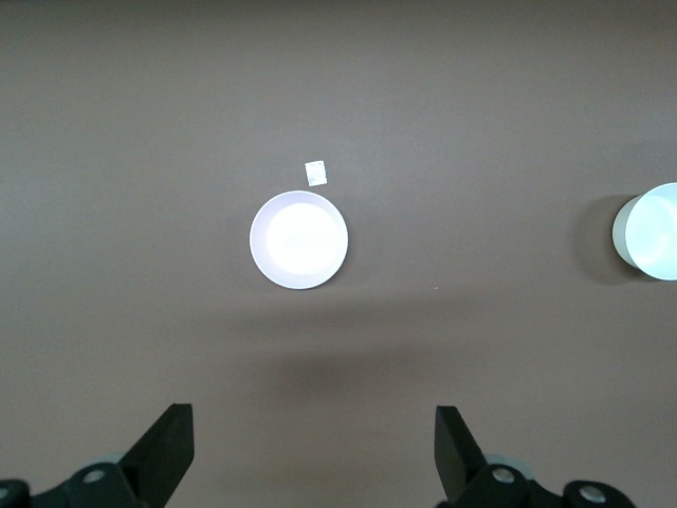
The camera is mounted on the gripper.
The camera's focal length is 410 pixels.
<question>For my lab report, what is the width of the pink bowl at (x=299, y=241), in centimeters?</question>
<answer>12.6 centimeters</answer>
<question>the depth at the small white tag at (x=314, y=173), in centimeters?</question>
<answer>53.6 centimeters</answer>
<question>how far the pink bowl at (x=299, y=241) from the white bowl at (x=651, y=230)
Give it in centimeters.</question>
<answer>45.7 centimeters</answer>
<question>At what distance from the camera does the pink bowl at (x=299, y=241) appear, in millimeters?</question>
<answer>543 millimeters</answer>
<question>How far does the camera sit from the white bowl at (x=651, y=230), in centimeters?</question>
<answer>52.7 centimeters</answer>
